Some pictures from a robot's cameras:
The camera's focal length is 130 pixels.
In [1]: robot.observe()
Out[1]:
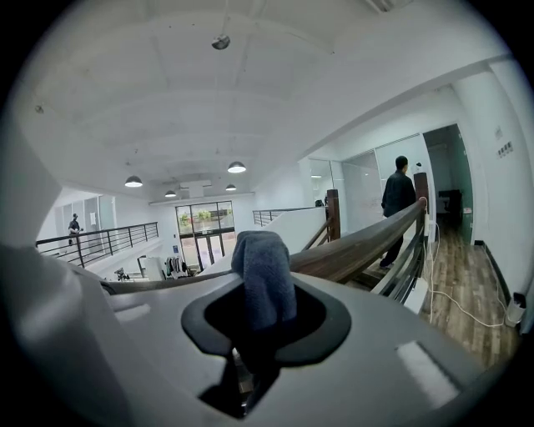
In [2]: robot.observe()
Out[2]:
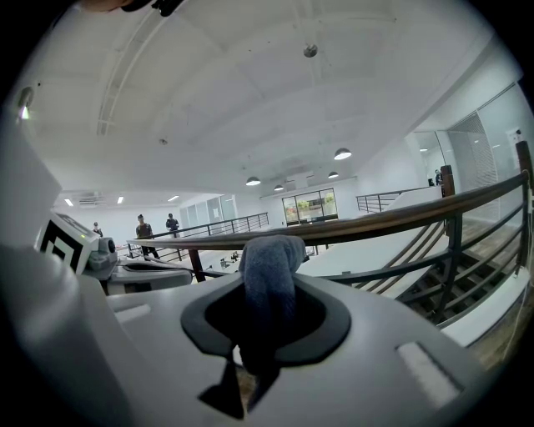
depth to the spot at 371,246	1.50 metres
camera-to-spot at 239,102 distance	2.29 metres
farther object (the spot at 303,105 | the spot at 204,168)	The spot at 204,168
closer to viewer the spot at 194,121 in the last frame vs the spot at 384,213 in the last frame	The spot at 384,213 in the last frame
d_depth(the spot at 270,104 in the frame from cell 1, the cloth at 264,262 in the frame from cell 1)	2.40 metres
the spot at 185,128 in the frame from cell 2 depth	2.48 metres
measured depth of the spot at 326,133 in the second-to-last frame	1.76 metres
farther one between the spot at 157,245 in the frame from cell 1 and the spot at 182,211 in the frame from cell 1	The spot at 182,211 in the frame from cell 1
